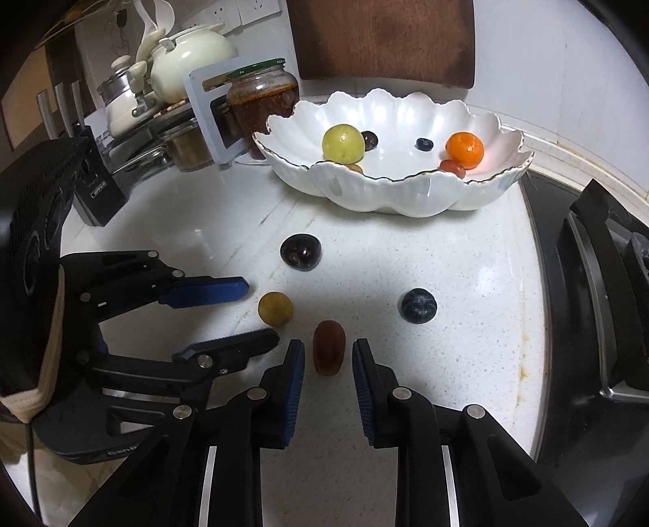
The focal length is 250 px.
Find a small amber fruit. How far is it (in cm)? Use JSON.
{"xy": [329, 333], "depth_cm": 13.4}
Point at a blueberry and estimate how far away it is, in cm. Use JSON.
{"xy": [417, 308], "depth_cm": 13.9}
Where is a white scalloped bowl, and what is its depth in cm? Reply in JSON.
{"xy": [402, 180], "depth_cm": 13.2}
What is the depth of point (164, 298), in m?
0.12
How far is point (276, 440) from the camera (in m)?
0.06
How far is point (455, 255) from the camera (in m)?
0.17
